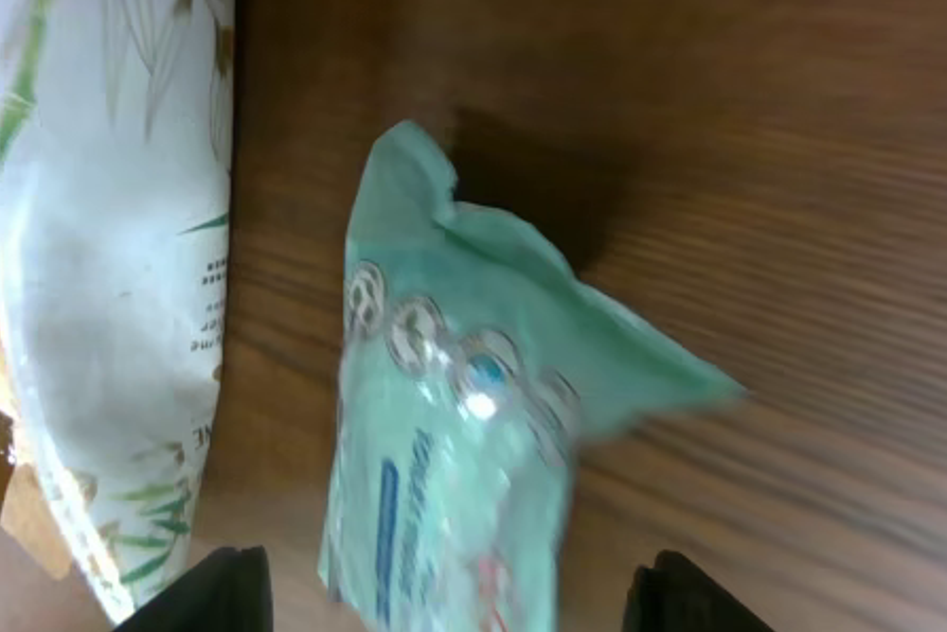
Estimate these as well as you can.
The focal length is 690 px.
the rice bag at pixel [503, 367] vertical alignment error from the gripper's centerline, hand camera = 2 centimetres up
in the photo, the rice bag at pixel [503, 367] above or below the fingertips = above
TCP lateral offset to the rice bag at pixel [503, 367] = 1 centimetre to the right
